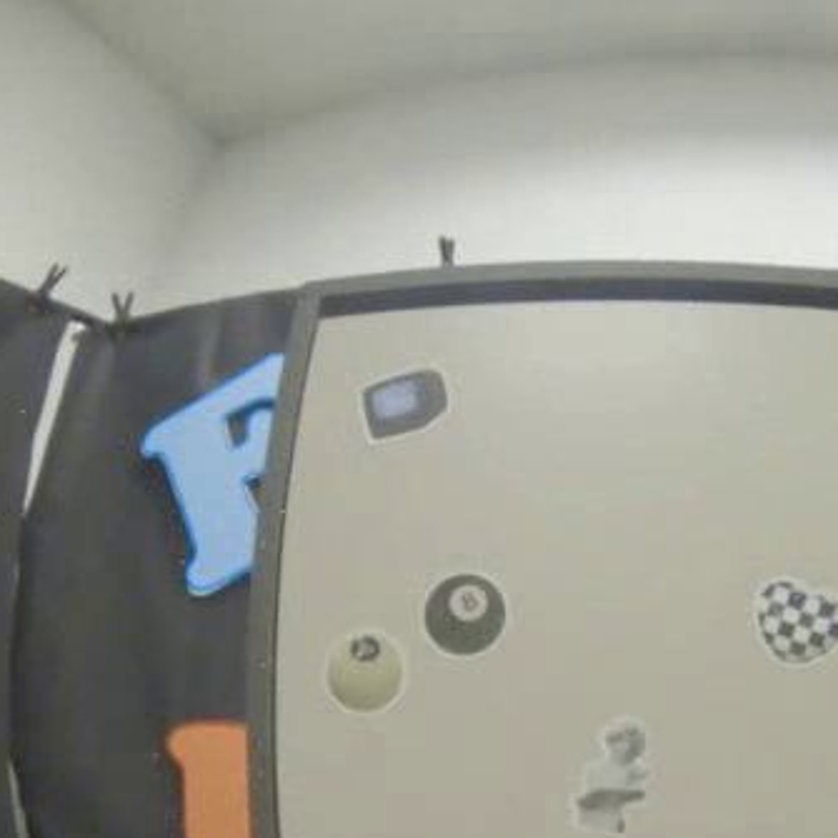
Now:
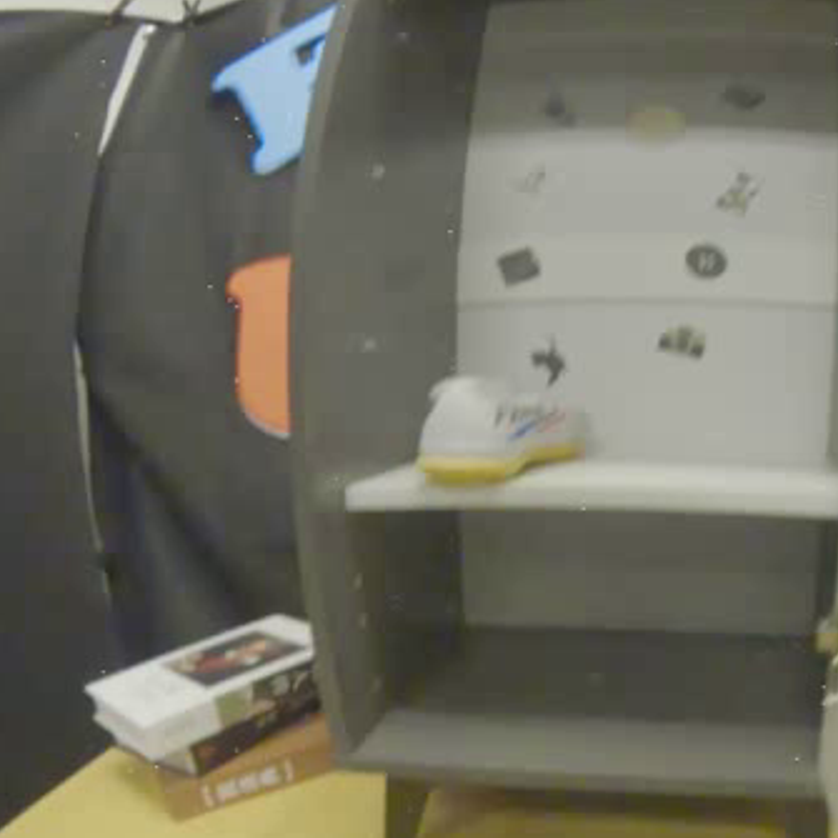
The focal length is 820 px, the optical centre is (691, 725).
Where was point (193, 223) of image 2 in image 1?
[127, 643]
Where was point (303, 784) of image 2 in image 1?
out of view
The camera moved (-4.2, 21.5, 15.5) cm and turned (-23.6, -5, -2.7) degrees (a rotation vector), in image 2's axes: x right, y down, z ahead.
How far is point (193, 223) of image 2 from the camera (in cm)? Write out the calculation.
Match in image 1: (127, 643)
Lens distortion: too large to triangulate
Estimated depth ≈ 71.4 cm
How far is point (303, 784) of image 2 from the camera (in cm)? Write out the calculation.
Match in image 1: out of view, so can't triangulate
Estimated depth ≈ 76.6 cm
